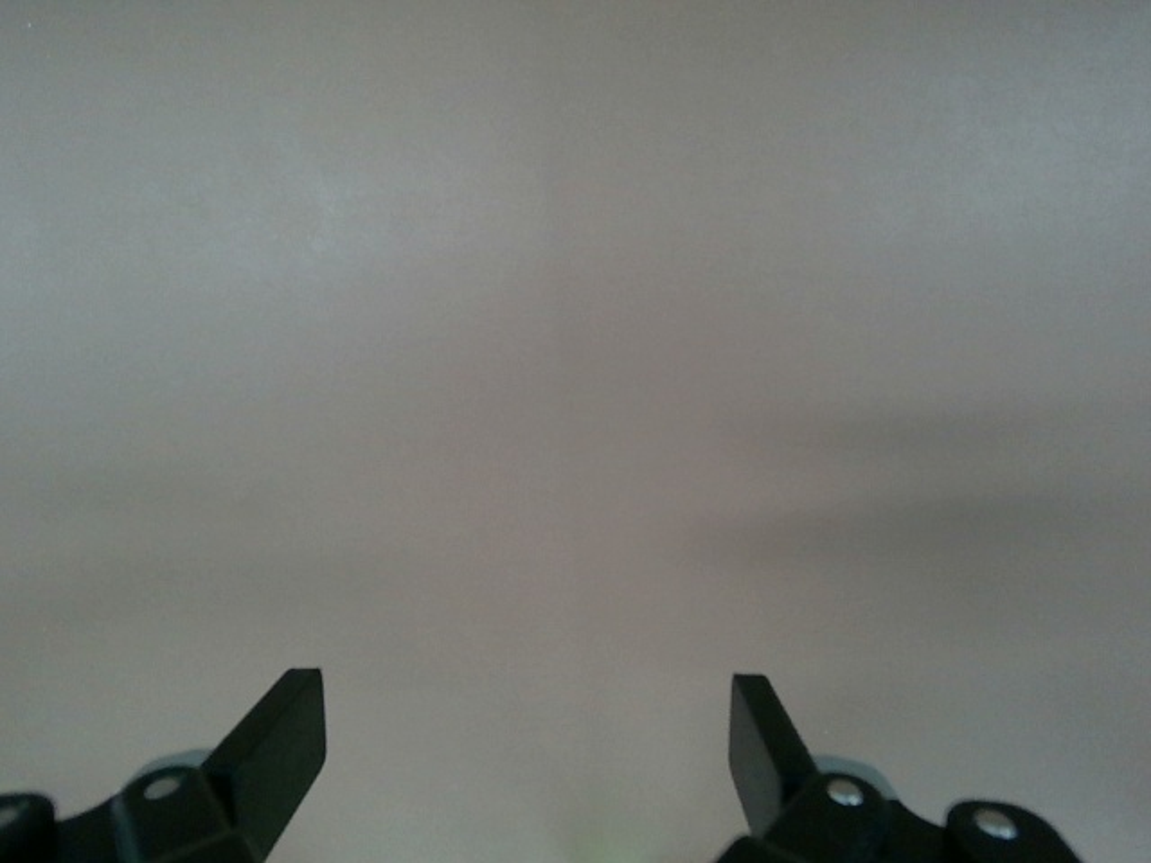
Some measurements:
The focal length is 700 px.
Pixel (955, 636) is 0 cm above the work surface.
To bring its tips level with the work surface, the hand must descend 39 cm.
